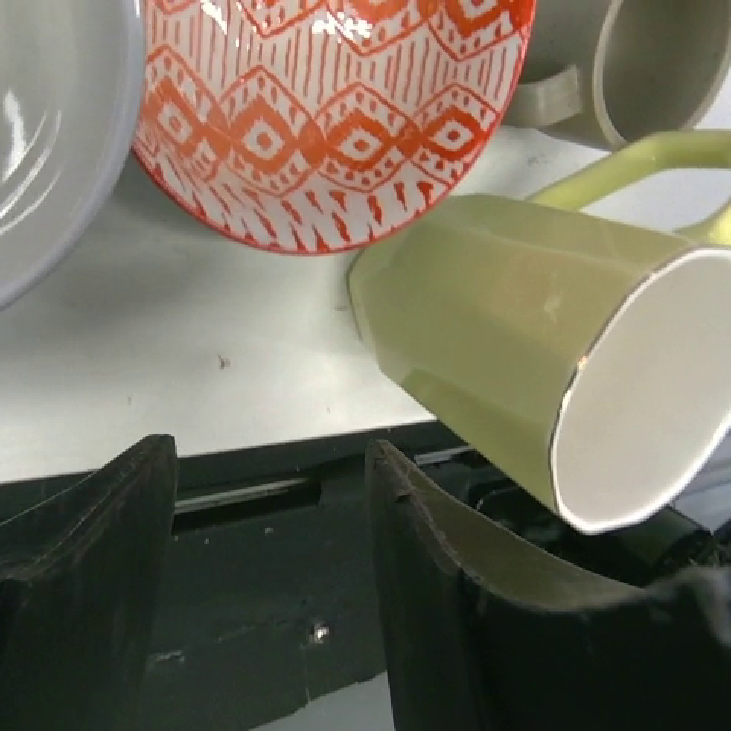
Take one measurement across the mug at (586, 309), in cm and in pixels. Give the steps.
Actual size ~ 11.1 cm
Endpoints: (549, 188), (650, 514)
Size in pixels = sqrt((650 - 549)**2 + (514 - 188)**2) = 341 px
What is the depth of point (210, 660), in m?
0.296
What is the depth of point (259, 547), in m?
0.285
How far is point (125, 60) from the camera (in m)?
0.087
